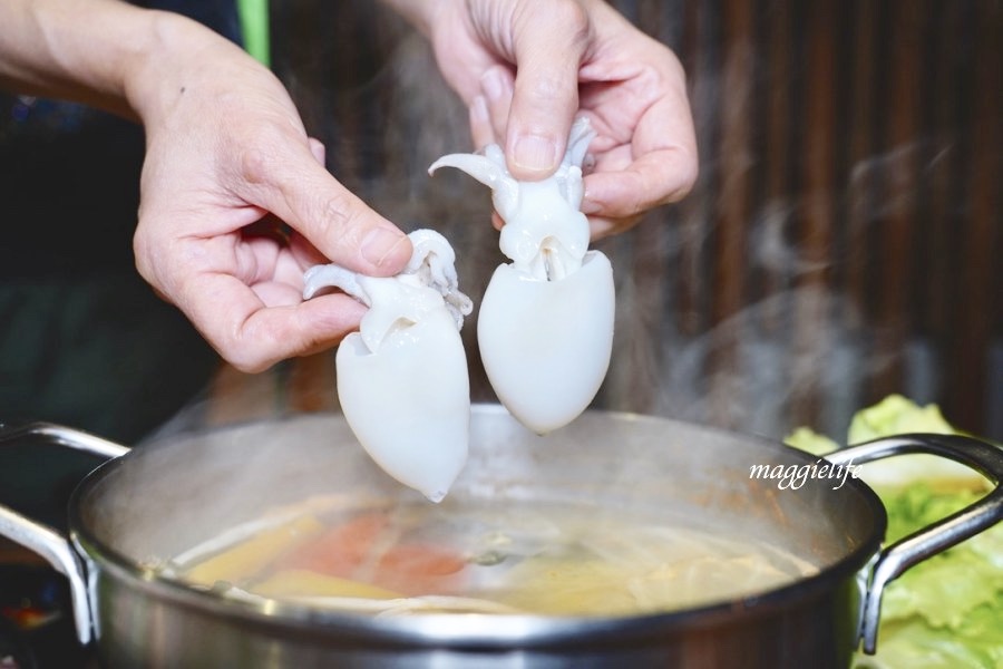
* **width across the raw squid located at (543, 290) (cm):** 5
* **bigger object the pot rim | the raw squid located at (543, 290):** pot rim
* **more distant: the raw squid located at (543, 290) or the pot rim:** raw squid
